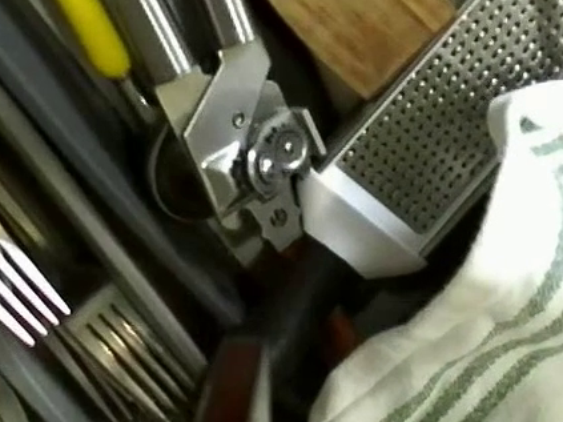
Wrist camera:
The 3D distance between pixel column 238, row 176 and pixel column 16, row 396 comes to 12 centimeters.
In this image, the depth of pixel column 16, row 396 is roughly 38 centimeters.
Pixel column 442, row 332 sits 32 centimeters from the camera.
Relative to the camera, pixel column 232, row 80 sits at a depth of 36 centimeters.
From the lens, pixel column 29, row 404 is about 38 centimeters away.
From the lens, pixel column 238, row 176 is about 36 centimeters away.
